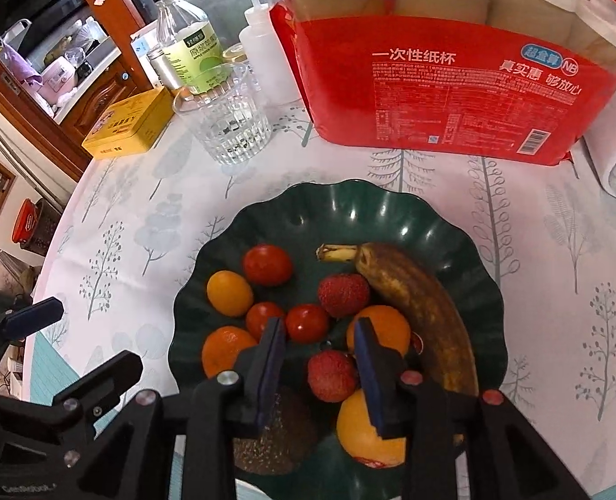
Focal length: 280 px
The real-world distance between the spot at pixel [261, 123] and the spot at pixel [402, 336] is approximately 24.0 centimeters.
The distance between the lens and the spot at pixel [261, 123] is 26.6 centimeters.
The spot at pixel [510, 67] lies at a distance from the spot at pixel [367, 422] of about 23.9 centimeters.
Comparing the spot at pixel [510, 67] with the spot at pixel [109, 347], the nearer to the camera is the spot at pixel [510, 67].
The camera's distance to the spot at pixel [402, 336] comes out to 14.7 centimeters.
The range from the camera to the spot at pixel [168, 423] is 6.3 centimeters.
